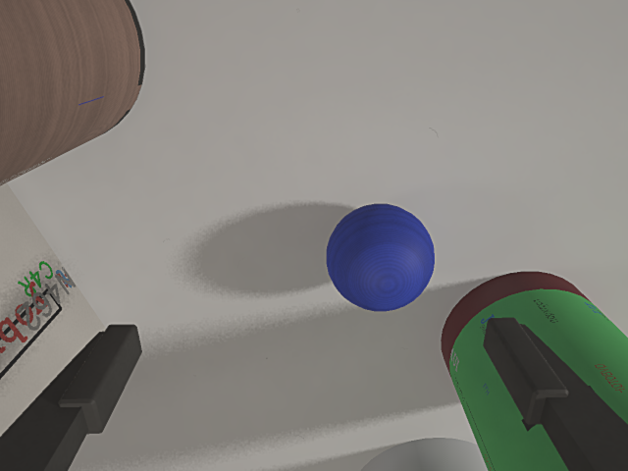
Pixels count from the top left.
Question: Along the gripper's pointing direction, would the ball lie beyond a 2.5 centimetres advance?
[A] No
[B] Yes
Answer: [B]

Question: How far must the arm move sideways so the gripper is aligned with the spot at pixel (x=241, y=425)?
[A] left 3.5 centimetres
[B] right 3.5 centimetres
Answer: [A]

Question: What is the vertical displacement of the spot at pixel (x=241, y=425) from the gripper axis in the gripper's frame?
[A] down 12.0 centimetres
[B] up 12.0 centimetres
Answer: [A]

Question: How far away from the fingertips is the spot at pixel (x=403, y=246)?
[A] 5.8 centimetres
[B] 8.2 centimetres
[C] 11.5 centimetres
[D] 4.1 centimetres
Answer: [A]

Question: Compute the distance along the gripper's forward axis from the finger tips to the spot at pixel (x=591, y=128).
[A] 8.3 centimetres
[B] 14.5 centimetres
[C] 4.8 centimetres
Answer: [A]

